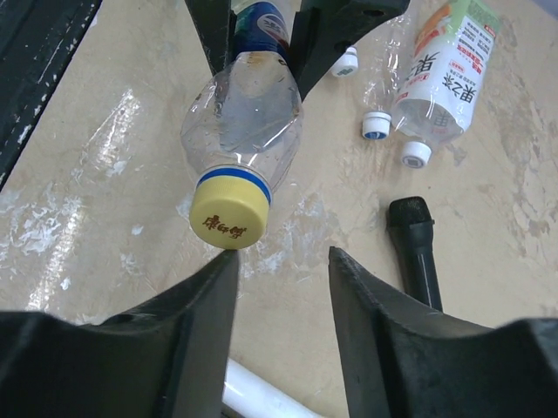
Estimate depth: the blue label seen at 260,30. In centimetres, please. 18.7 cm
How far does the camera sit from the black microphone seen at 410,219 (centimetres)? 36.8 cm
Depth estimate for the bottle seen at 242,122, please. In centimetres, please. 14.8 cm
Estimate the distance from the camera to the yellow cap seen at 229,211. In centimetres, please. 12.4 cm
